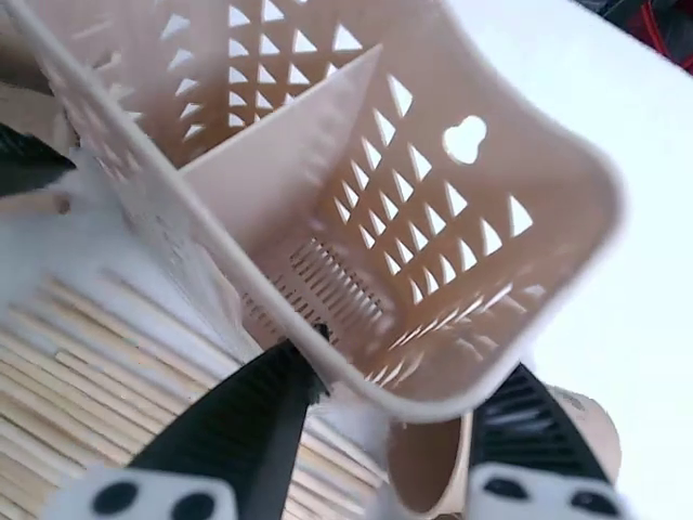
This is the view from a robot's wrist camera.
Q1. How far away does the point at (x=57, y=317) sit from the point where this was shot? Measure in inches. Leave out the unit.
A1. 9.2

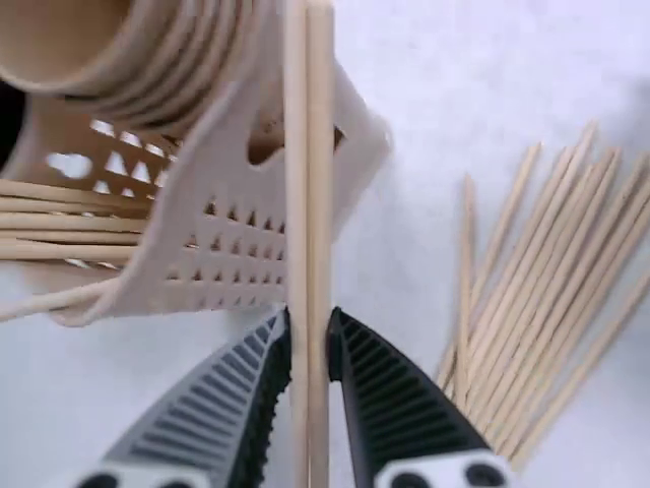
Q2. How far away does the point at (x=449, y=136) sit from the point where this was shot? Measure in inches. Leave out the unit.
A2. 10.3

